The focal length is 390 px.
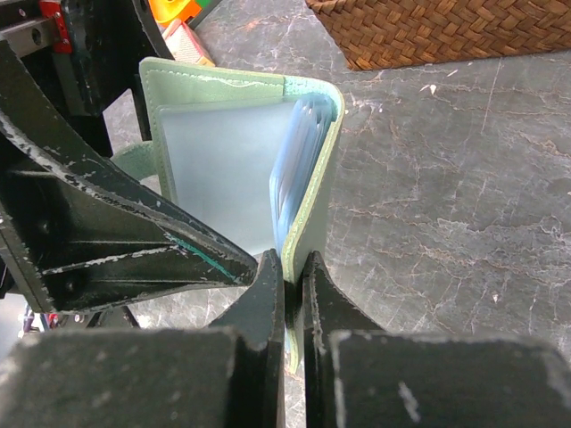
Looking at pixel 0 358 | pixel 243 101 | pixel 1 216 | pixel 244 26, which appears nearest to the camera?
pixel 1 216

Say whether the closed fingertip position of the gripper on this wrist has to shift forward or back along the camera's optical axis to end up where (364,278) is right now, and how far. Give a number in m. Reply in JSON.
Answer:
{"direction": "forward", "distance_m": 0.126}

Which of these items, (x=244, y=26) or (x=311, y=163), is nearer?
(x=311, y=163)

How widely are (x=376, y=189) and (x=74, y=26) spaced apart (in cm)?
21.1

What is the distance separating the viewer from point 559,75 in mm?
240

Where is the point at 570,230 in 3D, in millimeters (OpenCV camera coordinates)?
(164, 9, 213)

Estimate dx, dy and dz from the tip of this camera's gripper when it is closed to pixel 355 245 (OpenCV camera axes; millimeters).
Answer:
(48, 6, 138)

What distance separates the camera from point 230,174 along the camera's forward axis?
0.16 m

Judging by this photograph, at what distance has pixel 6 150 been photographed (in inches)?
4.78

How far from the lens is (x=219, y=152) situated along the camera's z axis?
159 millimetres

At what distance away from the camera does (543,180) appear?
0.748 ft

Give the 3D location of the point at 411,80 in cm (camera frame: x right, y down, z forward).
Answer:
(10.0, -10.6, 30.1)

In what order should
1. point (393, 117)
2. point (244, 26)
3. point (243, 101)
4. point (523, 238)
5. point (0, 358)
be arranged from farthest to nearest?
point (0, 358), point (244, 26), point (393, 117), point (523, 238), point (243, 101)

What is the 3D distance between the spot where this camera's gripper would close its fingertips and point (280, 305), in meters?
0.06

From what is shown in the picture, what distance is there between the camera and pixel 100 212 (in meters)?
0.14

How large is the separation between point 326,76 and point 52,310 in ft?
0.95

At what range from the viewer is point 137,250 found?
0.491ft

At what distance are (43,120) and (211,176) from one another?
62 mm

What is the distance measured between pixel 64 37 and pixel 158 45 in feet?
0.17

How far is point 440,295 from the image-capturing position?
0.24 meters

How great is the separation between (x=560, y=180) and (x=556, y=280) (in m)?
0.06

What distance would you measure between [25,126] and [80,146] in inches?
0.73

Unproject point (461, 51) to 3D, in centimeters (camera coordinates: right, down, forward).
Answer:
(12.7, -11.7, 27.0)

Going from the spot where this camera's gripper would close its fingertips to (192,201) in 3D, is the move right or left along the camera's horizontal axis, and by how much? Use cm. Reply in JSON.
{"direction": "left", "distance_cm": 4.5}

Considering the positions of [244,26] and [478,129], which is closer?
[478,129]

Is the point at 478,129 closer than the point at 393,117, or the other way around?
the point at 478,129

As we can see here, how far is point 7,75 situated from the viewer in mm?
112
